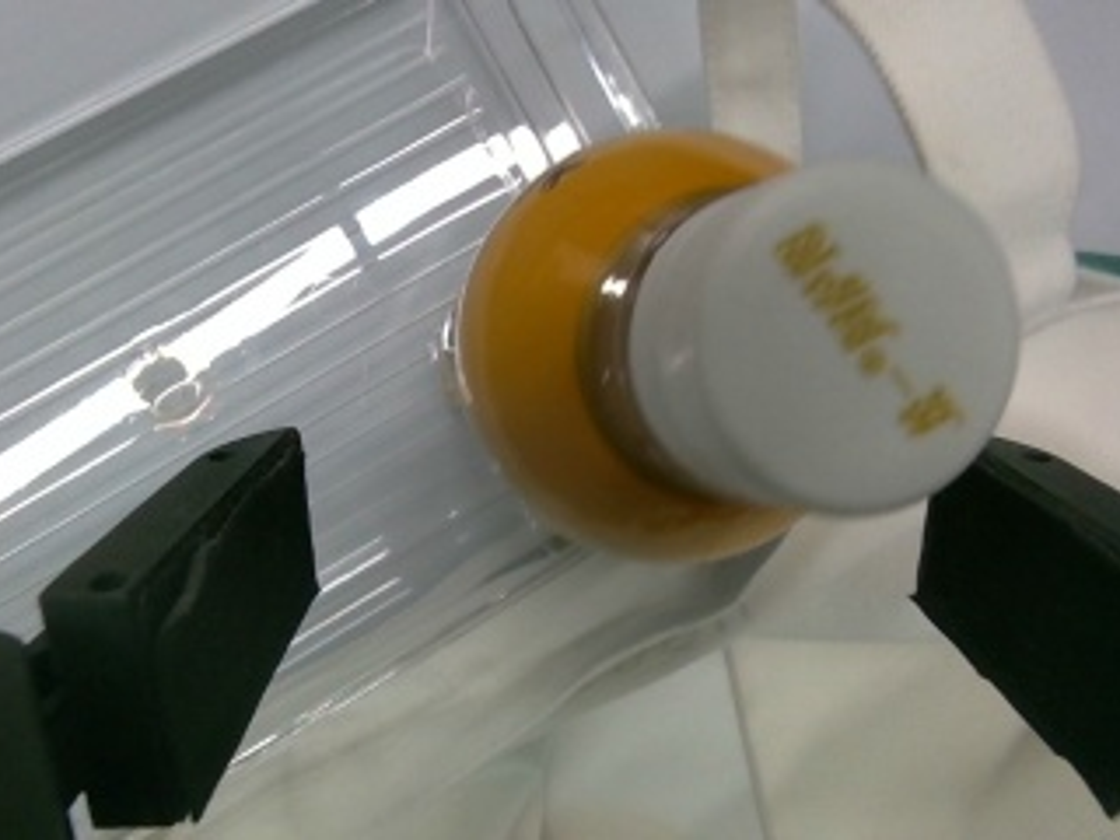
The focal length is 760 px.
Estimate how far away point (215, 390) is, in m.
0.212
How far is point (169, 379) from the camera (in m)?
0.210
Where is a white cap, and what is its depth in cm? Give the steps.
Location: (824, 344)
Edge pixels: (631, 339), (1016, 339)
Size in the image = 1016 - 631 = 385 px
True size ≈ 3.2 cm
Distance = focal length * true size / size in the image = 760 * 3.2 / 385 = 6.3 cm
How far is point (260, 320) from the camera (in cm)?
21.3
